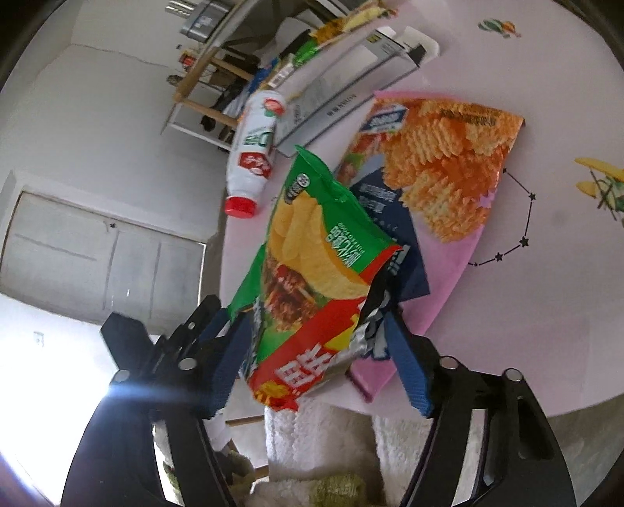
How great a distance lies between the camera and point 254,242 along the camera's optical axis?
289 millimetres

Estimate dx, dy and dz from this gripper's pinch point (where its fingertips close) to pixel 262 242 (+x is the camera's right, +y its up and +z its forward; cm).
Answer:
(-6.7, 5.4, 14.3)

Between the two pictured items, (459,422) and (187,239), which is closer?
(459,422)

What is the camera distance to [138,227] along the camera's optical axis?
144.3 centimetres

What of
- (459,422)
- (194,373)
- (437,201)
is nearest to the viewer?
(459,422)

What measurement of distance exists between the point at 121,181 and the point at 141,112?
69.2 cm

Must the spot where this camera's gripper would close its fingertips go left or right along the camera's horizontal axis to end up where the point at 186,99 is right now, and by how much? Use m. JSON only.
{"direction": "left", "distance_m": 0.396}

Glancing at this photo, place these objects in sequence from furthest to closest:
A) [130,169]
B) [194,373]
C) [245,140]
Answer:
[130,169] → [245,140] → [194,373]

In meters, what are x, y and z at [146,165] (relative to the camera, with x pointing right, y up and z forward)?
(-1.304, 0.694, 1.370)

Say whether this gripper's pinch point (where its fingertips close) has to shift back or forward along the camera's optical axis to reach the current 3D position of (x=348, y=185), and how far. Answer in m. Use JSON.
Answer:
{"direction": "forward", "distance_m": 0.063}

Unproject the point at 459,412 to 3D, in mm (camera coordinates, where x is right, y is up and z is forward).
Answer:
(42, -46, 51)

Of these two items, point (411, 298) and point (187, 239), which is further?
point (187, 239)

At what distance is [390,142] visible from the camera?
0.558 ft

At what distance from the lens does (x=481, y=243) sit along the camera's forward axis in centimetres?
11.1

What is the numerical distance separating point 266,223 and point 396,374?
8.48 inches

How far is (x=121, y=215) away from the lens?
123.4cm

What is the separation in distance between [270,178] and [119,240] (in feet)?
5.73

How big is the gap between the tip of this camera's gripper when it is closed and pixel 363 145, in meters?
0.15

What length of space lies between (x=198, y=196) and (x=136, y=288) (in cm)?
86.2

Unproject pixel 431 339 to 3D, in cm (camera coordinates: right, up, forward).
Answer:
(6.4, -4.7, 12.0)

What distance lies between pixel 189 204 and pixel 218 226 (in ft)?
0.97

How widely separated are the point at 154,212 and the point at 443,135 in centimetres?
182.8

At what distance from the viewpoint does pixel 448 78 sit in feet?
0.45

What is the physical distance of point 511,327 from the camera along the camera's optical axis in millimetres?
88

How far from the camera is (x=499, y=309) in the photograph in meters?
0.10

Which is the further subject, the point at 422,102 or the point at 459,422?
the point at 422,102

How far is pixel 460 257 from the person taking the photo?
0.389ft
